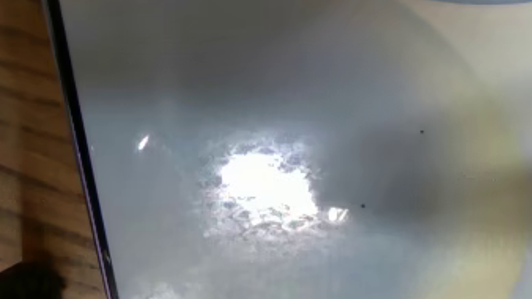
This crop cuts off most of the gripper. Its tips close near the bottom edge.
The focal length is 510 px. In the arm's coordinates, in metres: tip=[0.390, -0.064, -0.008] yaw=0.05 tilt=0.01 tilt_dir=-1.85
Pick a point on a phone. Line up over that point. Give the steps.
Phone: pixel (356, 3)
Where the gripper would land: (295, 293)
Gap right in the picture ~ 0.007 m
Gap up in the picture ~ 0.057 m
Picture right, in the arm's axes = (cos(yaw), sin(yaw)) = (cos(0.05), sin(0.05)) = (0.999, 0.050)
Picture up, in the arm's axes = (-sin(yaw), cos(yaw)) = (-0.050, 0.999)
Move = gap right * picture right + gap up * picture up = 0.007 * (0.999, 0.050) + 0.057 * (-0.050, 0.999) = (0.004, 0.057) m
New position = tip + move = (0.390, -0.064) + (0.004, 0.057) = (0.394, -0.007) m
Distance to move = sqrt(0.004**2 + 0.057**2) = 0.057 m
Already lined up (within 0.02 m)? 0.057 >= 0.02, so no
